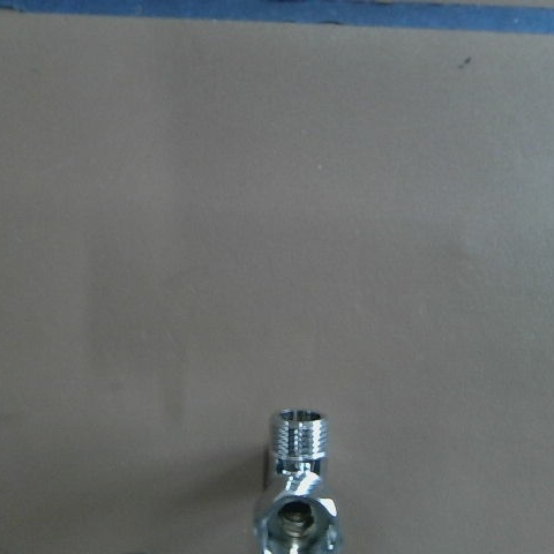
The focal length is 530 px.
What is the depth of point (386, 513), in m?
0.209
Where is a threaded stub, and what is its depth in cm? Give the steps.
Pixel: (299, 429)
Edges: (271, 434), (327, 434)
Size in pixels = 327 - 271 = 56 px
True size ≈ 1.8 cm
Distance = focal length · true size / size in pixels = 530 · 1.8 / 56 = 17.0 cm
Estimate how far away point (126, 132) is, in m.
0.211
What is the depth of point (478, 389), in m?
0.206
